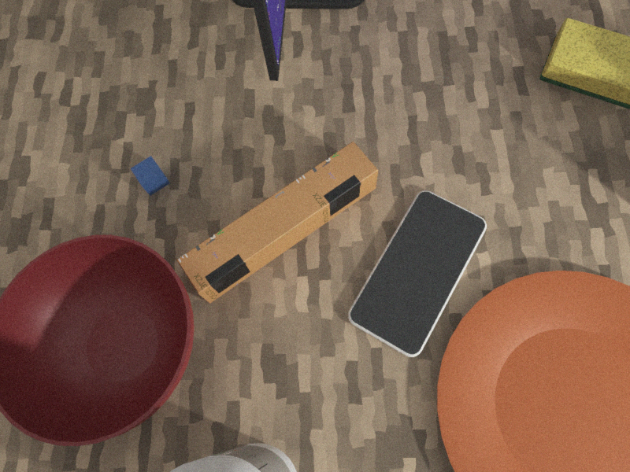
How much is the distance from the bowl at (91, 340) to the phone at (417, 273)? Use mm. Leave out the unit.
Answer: 325
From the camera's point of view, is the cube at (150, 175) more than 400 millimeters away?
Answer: yes
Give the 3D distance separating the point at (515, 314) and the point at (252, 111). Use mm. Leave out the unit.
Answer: 351
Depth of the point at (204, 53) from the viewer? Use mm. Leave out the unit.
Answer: 615
